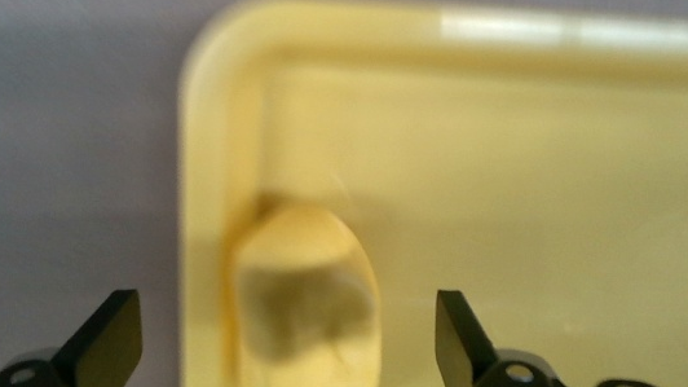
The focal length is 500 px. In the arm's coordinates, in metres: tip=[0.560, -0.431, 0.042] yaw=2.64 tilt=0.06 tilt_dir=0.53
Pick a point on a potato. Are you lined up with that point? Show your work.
Potato: at (305, 324)
Going straight down, the gripper lands at: (292, 307)
Gap right in the image ≈ 0.005 m
Gap up in the image ≈ -0.007 m
Image right, in the arm's axes = (cos(yaw), sin(yaw)) = (cos(2.64), sin(2.64)) = (-0.877, 0.481)
Image up, in the arm's axes = (-sin(yaw), cos(yaw)) = (-0.481, -0.877)
Move = gap right × image right + gap up × image up = 0.005 × (-0.877, 0.481) + (-0.007) × (-0.481, -0.877) = (-0.001, 0.009) m
Goal = tip + move = (0.560, -0.431) + (-0.001, 0.009) = (0.559, -0.422) m
Length of the move = √((-0.001)² + 0.009²) = 0.009 m
Lined up (within 0.02 m)? 0.009 < 0.02, so yes
